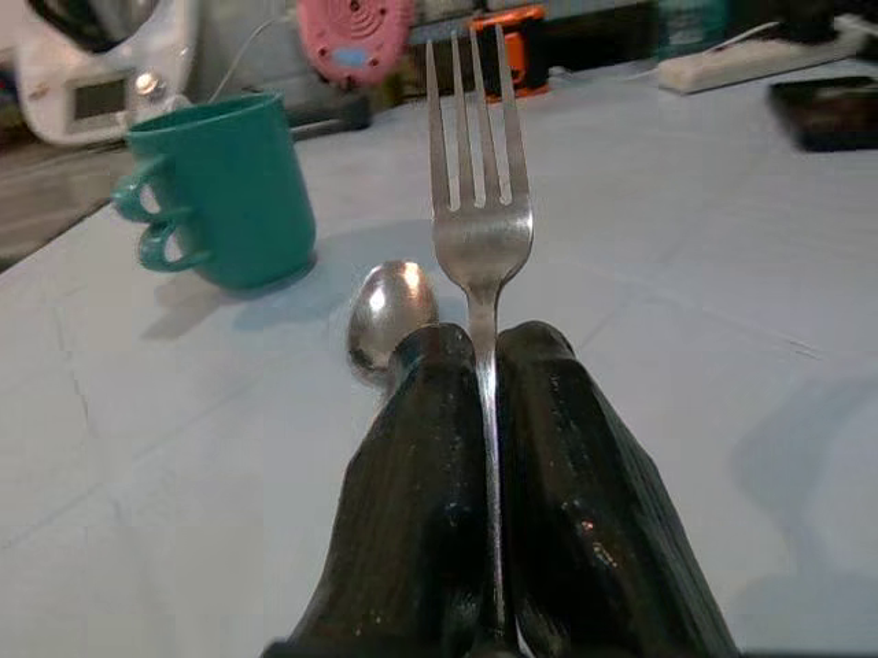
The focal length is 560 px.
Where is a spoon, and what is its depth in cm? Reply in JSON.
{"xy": [379, 311], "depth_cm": 21.7}
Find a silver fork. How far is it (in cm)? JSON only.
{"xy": [480, 240], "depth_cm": 11.8}
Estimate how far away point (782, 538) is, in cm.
13.0
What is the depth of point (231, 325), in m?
0.270
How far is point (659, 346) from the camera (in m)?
0.199
